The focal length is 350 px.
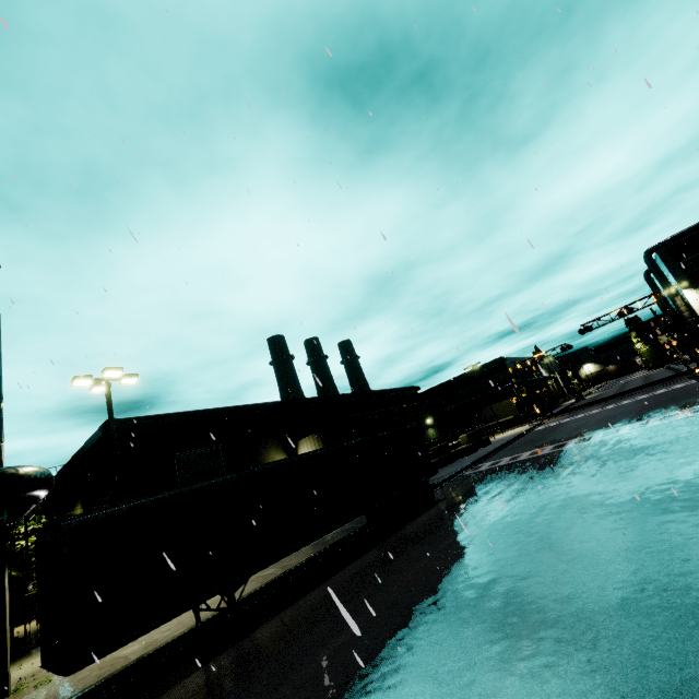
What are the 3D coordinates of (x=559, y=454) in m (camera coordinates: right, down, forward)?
(11.31, 5.67, 18.80)

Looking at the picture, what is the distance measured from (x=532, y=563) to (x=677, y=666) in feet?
12.5

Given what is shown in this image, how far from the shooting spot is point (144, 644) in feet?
33.9

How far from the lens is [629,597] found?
5238mm

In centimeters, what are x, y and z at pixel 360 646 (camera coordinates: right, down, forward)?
(22, 557, 657)

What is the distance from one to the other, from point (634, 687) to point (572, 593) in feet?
7.35

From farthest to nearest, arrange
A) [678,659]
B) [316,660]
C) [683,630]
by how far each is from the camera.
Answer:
[316,660] > [683,630] > [678,659]

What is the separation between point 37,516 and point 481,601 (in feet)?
130

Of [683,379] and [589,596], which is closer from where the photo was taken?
[589,596]

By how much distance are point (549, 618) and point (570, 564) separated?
6.21ft

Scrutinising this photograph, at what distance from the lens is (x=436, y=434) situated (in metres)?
38.0

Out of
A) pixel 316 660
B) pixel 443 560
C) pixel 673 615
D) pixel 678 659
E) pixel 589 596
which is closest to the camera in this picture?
pixel 678 659

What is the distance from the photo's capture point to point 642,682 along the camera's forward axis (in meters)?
3.79

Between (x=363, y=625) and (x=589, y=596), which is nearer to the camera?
(x=589, y=596)

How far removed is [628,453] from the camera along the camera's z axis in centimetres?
1384

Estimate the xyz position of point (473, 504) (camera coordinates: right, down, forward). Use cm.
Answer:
(518, 646, 1461)

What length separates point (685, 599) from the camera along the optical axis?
480 centimetres

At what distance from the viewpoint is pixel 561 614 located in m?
5.41

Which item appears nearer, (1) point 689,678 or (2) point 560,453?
(1) point 689,678

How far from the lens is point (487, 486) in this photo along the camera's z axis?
56.3 feet

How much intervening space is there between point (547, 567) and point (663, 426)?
1461 cm

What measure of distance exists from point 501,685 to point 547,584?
2592 mm

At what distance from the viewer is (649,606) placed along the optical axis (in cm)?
491
